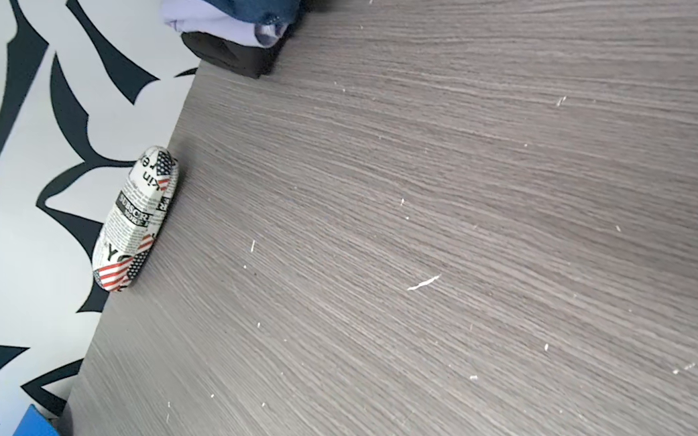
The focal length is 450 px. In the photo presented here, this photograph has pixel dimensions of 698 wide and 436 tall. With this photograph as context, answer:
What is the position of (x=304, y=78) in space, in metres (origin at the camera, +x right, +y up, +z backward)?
(-0.035, 0.114, -0.420)

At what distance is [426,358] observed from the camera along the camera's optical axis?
0.250m

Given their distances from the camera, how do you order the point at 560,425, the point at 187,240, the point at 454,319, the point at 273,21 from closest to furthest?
1. the point at 560,425
2. the point at 454,319
3. the point at 273,21
4. the point at 187,240

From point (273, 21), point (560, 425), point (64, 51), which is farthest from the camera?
point (64, 51)

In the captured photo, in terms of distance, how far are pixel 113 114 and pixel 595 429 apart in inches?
24.42

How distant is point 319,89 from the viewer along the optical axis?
39.9 centimetres

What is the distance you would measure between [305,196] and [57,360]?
1.560 feet

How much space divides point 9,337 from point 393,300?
0.550 meters

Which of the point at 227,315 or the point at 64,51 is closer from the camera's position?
the point at 227,315

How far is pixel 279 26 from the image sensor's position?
1.388ft

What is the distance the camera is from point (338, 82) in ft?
1.255

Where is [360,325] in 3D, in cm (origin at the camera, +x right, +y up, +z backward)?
(0.9, -6.7, -29.2)

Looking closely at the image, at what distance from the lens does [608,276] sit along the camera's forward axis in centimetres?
19.1

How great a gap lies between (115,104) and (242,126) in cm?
23.1

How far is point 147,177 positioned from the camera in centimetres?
51.3

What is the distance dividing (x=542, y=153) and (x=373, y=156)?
0.422 feet

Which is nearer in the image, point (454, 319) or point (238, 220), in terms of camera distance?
point (454, 319)

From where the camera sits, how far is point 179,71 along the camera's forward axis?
0.647 metres

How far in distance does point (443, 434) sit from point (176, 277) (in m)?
0.343

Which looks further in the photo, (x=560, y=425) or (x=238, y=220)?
(x=238, y=220)

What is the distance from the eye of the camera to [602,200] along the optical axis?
20.2 cm

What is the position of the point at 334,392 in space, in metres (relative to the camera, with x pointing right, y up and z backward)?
(-0.008, -0.107, -0.292)

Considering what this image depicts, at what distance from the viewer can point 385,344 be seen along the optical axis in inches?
10.77
